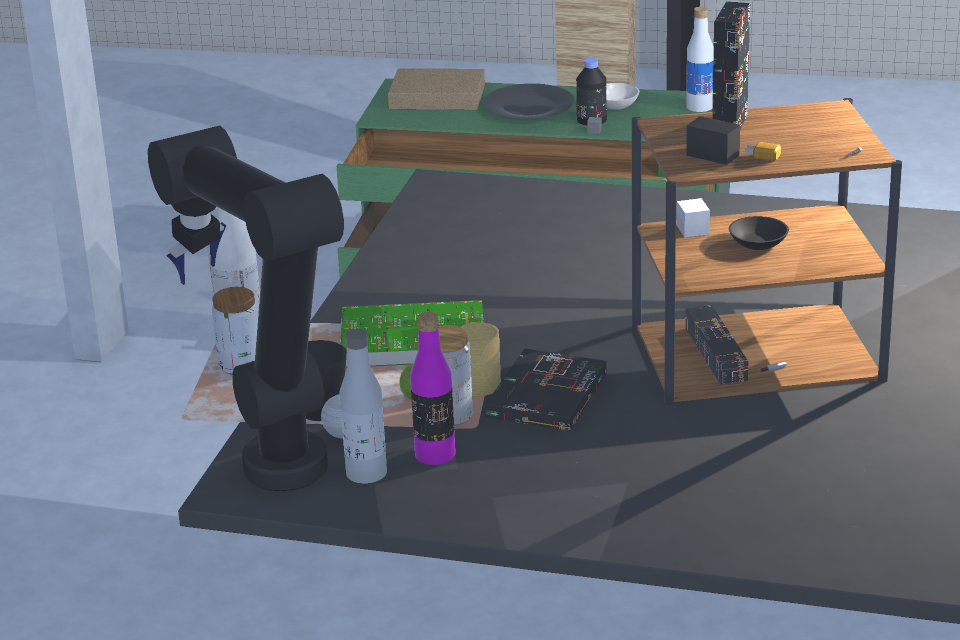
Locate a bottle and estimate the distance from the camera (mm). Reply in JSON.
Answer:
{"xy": [432, 396], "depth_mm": 2980}

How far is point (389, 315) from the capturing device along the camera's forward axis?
11.121 feet

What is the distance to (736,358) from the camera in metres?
3.188

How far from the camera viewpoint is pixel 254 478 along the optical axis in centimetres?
299.1

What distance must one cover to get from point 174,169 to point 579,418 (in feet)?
2.355

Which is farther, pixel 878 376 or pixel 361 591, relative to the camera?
pixel 361 591

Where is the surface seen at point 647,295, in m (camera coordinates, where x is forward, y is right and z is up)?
(3.475, 0.282, 0.041)

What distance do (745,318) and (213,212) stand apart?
7.416 feet

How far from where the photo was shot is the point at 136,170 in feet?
18.275

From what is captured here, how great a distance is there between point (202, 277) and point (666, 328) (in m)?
2.129

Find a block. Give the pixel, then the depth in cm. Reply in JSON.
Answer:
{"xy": [693, 217], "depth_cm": 322.4}

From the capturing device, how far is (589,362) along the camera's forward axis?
3235mm

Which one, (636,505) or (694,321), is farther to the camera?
(694,321)

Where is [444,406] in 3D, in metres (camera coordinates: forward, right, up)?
(2.995, -0.051, -0.125)

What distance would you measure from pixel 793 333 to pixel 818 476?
0.410m

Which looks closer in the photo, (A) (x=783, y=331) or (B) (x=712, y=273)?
(B) (x=712, y=273)

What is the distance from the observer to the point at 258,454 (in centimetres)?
301.2

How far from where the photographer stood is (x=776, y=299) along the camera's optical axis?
3446 millimetres

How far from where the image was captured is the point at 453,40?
6163 millimetres
